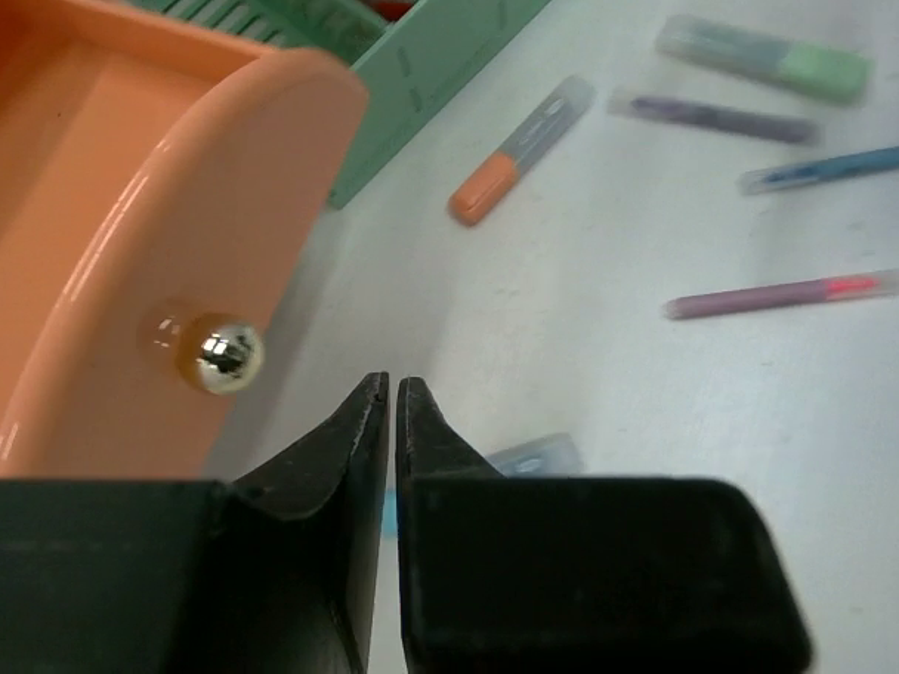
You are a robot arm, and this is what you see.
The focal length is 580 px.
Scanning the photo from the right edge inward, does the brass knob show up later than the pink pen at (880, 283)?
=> yes
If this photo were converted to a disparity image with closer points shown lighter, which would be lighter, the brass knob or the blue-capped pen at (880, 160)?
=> the brass knob
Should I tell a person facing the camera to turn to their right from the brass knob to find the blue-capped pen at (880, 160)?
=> no
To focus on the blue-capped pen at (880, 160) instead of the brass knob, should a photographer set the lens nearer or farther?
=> farther
